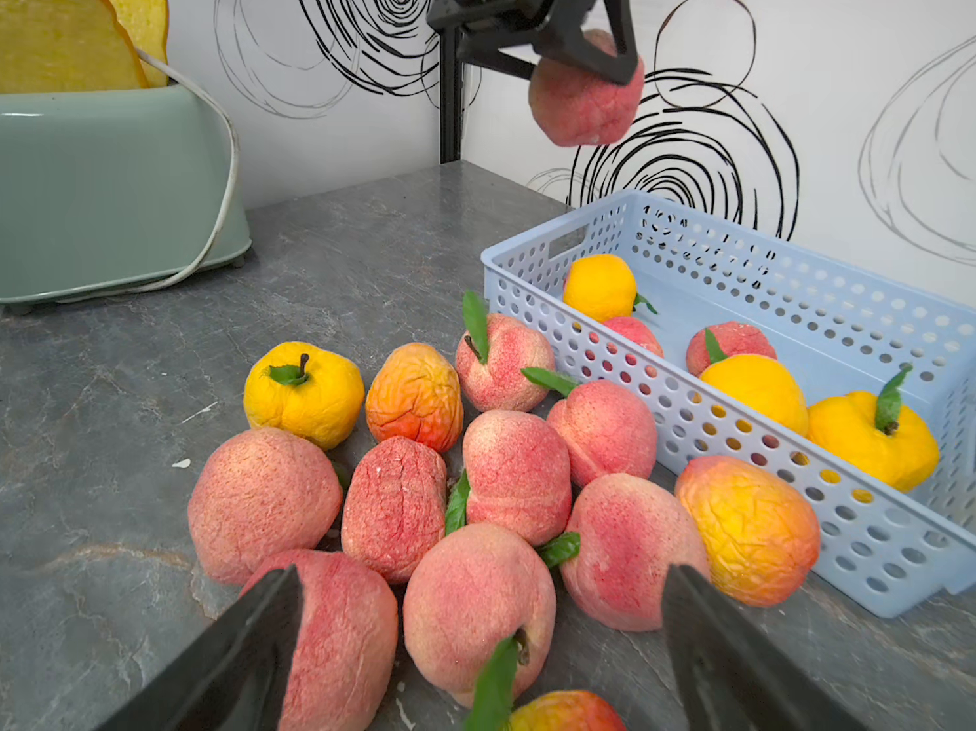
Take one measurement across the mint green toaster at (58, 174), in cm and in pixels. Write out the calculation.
Actual size: about 16.5 cm
Opposite edges: (54, 301), (61, 94)
Size in pixels = sqrt((61 - 54)^2 + (301 - 94)^2) = 207 px
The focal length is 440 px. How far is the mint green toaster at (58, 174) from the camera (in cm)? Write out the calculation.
Depth = focal length * actual size / size in pixels = 440 * 16.5 / 207 = 35.1 cm
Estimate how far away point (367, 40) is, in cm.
68.8
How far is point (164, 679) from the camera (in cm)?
6.3
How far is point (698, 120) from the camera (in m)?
0.56
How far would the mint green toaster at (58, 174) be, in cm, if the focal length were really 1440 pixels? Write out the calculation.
Depth = focal length * actual size / size in pixels = 1440 * 16.5 / 207 = 114.8 cm
